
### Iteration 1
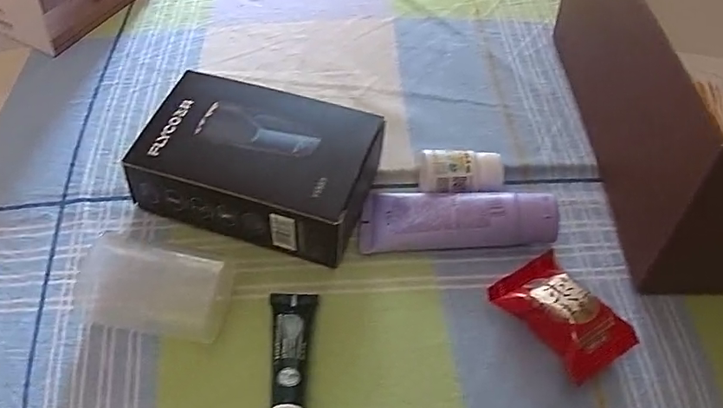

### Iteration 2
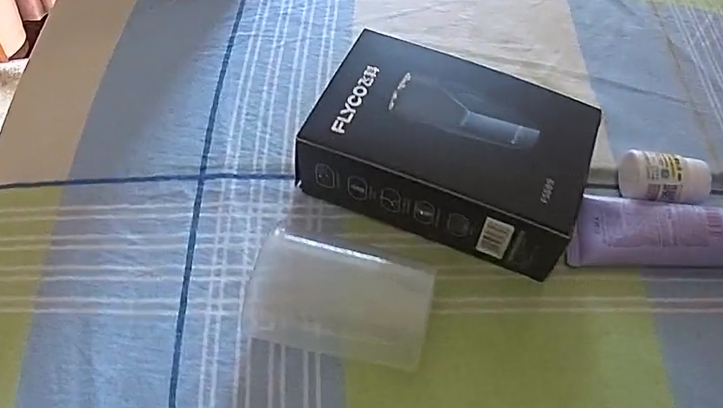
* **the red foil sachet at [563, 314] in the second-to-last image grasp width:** 35mm.
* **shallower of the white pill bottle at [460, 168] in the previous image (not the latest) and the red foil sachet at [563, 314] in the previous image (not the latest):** The red foil sachet.
